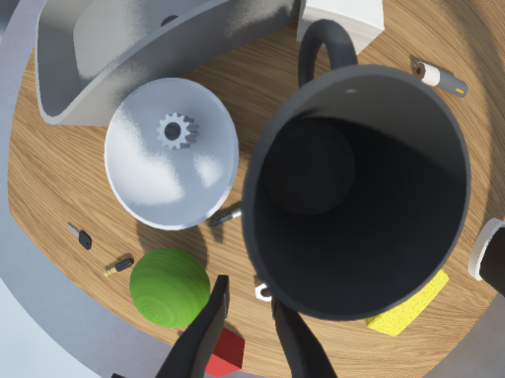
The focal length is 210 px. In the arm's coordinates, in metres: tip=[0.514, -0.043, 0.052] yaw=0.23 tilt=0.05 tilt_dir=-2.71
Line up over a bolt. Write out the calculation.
Bolt: pixel (225, 218)
Going straight down, the gripper lands at: (253, 261)
Error right in the picture ≈ -0.022 m
Error up in the picture ≈ 0.041 m
Picture right, in the arm's axes = (cos(yaw), sin(yaw)) = (cos(0.23), sin(0.23)) = (0.974, 0.228)
Picture up, in the arm's axes = (-sin(yaw), cos(yaw)) = (-0.228, 0.974)
Move = error right × picture right + error up × picture up = -0.022 × (0.974, 0.228) + 0.041 × (-0.228, 0.974) = (-0.031, 0.035) m
Goal = tip + move = (0.514, -0.043) + (-0.031, 0.035) = (0.483, -0.008) m
Length of the move = √((-0.031)² + 0.035²) = 0.047 m
Lined up before moving (within 0.02 m)? 0.047 ≥ 0.02, so no
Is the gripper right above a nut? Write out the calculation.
Nut: pixel (263, 292)
Going straight down, the gripper lands at: (253, 261)
Error right in the picture ≈ 0.010 m
Error up in the picture ≈ -0.032 m
Picture right, in the arm's axes = (cos(yaw), sin(yaw)) = (cos(0.23), sin(0.23)) = (0.974, 0.228)
Picture up, in the arm's axes = (-sin(yaw), cos(yaw)) = (-0.228, 0.974)
Move = error right × picture right + error up × picture up = 0.010 × (0.974, 0.228) + (-0.032) × (-0.228, 0.974) = (0.017, -0.029) m
Goal = tip + move = (0.514, -0.043) + (0.017, -0.029) = (0.531, -0.072) m
Length of the move = √(0.017² + (-0.029)²) = 0.034 m
Lined up (within 0.02 m)? 0.034 ≥ 0.02, so no
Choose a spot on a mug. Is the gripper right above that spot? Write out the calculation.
Mug: pixel (354, 186)
Going straight down, the gripper lands at: (253, 261)
Error right in the picture ≈ 0.074 m
Error up in the picture ≈ 0.071 m
Picture right, in the arm's axes = (cos(yaw), sin(yaw)) = (cos(0.23), sin(0.23)) = (0.974, 0.228)
Picture up, in the arm's axes = (-sin(yaw), cos(yaw)) = (-0.228, 0.974)
Move = error right × picture right + error up × picture up = 0.074 × (0.974, 0.228) + 0.071 × (-0.228, 0.974) = (0.056, 0.086) m
Goal = tip + move = (0.514, -0.043) + (0.056, 0.086) = (0.570, 0.043) m
Length of the move = √(0.056² + 0.086²) = 0.103 m
Lined up (within 0.02 m)? 0.103 ≥ 0.02, so no
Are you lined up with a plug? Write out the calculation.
Plug: pixel (119, 267)
Going straight down, the gripper lands at: (253, 261)
Error right in the picture ≈ -0.137 m
Error up in the picture ≈ -0.023 m
Picture right, in the arm's axes = (cos(yaw), sin(yaw)) = (cos(0.23), sin(0.23)) = (0.974, 0.228)
Picture up, in the arm's axes = (-sin(yaw), cos(yaw)) = (-0.228, 0.974)
Move = error right × picture right + error up × picture up = -0.137 × (0.974, 0.228) + (-0.023) × (-0.228, 0.974) = (-0.128, -0.054) m
Goal = tip + move = (0.514, -0.043) + (-0.128, -0.054) = (0.386, -0.097) m
Length of the move = √((-0.128)² + (-0.054)²) = 0.139 m
Lined up (within 0.02 m)? 0.139 ≥ 0.02, so no
